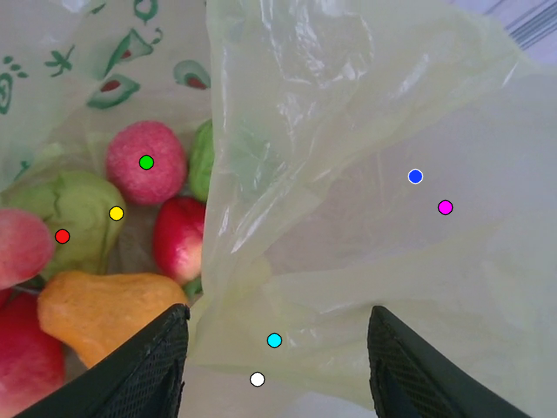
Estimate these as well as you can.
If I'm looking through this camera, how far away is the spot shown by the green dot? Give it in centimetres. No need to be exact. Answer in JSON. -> {"estimate_cm": 23}
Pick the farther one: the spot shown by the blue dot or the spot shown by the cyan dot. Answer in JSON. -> {"estimate": "spot shown by the blue dot"}
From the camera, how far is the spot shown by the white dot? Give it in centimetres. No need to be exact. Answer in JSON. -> {"estimate_cm": 27}
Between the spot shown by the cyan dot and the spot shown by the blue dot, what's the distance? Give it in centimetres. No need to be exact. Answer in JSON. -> {"estimate_cm": 21}
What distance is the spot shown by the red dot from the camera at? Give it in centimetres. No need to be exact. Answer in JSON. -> {"estimate_cm": 20}
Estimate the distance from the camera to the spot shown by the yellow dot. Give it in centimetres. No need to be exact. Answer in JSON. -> {"estimate_cm": 22}
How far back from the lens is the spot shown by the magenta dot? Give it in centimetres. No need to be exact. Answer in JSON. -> {"estimate_cm": 34}
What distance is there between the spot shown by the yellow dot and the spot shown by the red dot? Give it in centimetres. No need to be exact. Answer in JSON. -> {"estimate_cm": 3}
